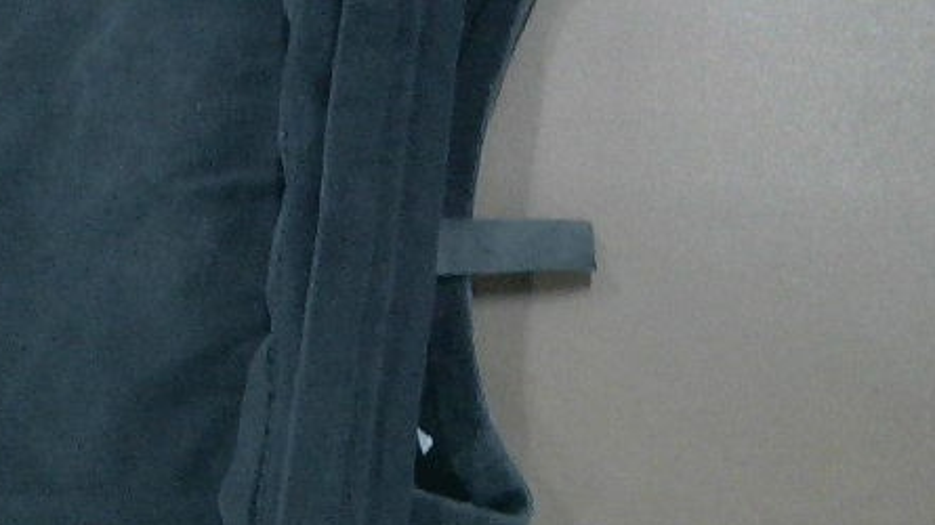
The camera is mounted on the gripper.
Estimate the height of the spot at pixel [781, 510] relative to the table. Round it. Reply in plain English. It's 0 inches up.
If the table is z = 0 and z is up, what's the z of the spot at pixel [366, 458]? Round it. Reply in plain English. Its height is 1 inch.
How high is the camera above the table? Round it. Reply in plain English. It's 10 inches up.
